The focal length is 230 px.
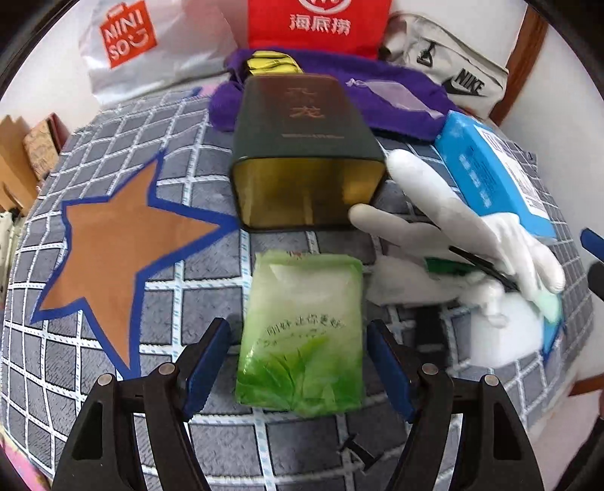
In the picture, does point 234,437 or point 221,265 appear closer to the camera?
point 234,437

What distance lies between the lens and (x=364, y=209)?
0.125 m

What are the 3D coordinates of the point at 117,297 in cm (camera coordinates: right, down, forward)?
(-11.6, 2.2, 11.5)

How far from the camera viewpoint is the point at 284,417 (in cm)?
10.0

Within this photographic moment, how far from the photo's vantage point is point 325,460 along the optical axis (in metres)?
0.090

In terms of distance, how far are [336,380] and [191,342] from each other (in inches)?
3.04

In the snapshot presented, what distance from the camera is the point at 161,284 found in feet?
0.402

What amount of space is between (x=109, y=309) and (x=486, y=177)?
12.30 inches

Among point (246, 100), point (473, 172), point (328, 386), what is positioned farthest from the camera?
point (473, 172)

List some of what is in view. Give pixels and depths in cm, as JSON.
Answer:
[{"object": "dark green tin", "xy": [302, 151], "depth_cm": 9.4}, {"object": "green tissue pack", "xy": [302, 340], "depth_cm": 9.2}, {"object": "white glove", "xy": [453, 219], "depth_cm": 8.8}]

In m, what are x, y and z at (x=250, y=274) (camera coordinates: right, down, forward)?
(-0.028, 0.007, 0.132)

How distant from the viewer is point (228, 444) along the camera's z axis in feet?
0.293

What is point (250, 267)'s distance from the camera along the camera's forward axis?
0.438 feet

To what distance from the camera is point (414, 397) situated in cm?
6.2

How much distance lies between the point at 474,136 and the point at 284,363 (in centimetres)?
24.8

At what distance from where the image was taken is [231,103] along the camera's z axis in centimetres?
16.2

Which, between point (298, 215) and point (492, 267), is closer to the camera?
point (492, 267)

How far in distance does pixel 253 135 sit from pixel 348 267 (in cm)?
7.7
